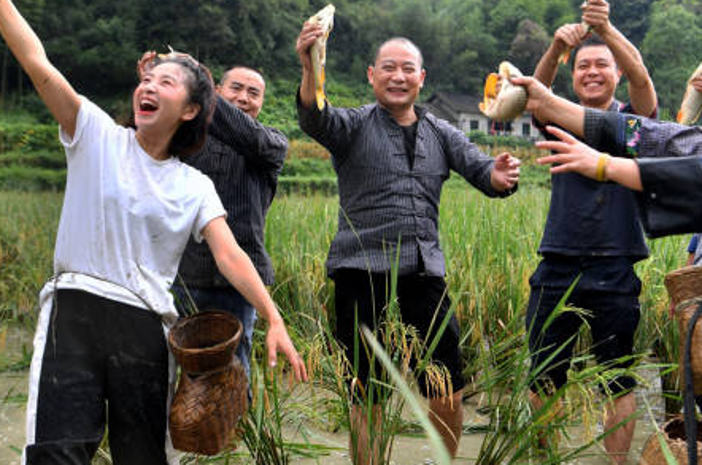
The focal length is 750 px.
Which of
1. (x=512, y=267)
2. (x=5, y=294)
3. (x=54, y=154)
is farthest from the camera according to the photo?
(x=54, y=154)

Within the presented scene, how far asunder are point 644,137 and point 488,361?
113 cm

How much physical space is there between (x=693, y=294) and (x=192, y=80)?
5.15ft

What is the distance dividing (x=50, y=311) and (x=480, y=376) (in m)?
2.85

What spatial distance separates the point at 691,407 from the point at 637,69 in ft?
4.81

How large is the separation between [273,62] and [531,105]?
144 ft

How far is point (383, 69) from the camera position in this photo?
316 centimetres

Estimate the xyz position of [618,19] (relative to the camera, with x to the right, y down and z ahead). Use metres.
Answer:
(21.99, -17.49, 60.86)

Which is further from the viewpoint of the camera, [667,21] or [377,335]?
[667,21]

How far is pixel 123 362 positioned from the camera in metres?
2.01

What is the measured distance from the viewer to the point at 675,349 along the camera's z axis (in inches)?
152

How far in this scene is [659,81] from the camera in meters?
50.2

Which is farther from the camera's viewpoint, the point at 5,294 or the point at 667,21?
the point at 667,21

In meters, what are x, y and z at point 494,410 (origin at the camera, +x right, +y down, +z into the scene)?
(0.52, 0.64, 2.73)

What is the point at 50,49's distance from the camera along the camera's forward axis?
43.1 metres

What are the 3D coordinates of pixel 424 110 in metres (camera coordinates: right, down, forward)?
(0.34, -0.56, 3.40)

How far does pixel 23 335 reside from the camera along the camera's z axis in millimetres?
5759

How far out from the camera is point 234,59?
42746 mm

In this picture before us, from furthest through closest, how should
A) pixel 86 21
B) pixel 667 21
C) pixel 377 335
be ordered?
1. pixel 667 21
2. pixel 86 21
3. pixel 377 335

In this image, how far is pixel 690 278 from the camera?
2135 mm

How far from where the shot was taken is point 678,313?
213 centimetres

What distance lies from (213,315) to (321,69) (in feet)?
3.92

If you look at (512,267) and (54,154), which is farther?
(54,154)
